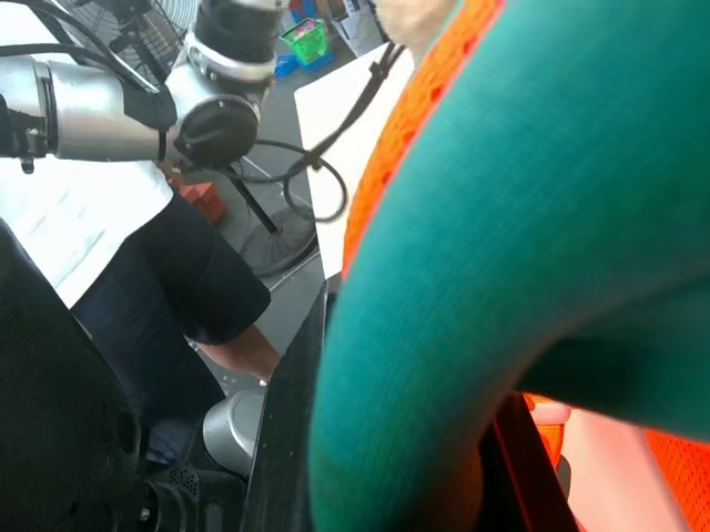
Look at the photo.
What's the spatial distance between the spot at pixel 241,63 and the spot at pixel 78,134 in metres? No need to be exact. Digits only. 0.13
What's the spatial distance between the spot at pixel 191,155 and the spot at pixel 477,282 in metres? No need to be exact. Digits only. 0.33
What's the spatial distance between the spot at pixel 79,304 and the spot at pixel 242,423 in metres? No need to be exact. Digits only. 0.33
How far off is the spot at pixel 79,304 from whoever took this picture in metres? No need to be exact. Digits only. 0.59
